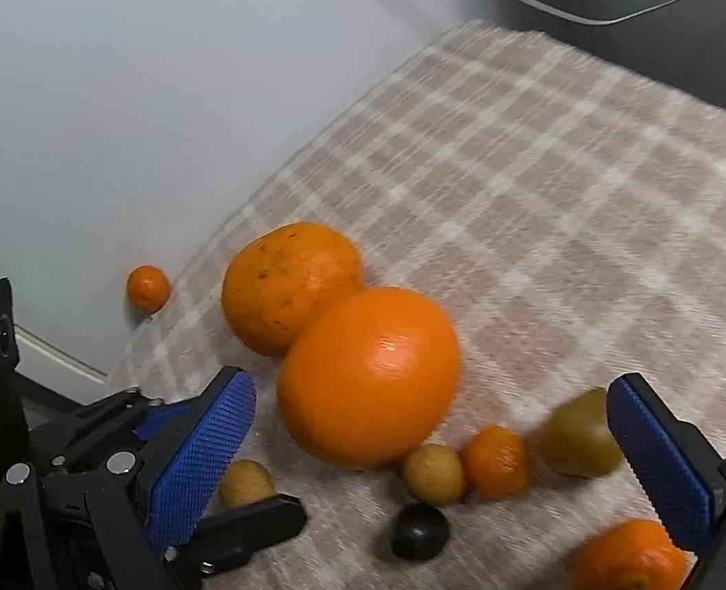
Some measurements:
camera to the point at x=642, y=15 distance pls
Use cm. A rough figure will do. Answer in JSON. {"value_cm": 27}
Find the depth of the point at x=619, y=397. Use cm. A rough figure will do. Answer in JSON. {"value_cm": 9}
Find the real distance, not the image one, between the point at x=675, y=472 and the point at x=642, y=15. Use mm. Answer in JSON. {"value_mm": 414}
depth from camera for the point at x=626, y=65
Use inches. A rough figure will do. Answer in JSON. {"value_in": 13}
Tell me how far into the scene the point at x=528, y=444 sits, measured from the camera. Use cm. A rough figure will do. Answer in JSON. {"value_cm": 15}
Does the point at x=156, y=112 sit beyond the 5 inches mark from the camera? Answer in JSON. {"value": true}
